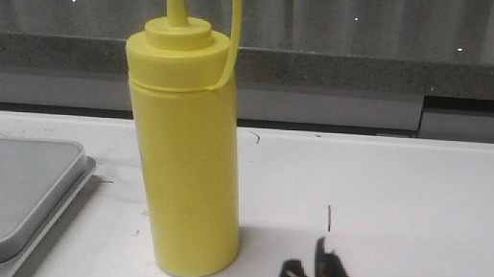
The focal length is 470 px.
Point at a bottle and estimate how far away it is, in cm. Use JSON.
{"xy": [179, 60], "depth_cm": 25.5}
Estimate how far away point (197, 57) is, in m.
0.258
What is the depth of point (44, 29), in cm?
51.6
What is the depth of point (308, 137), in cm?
53.4
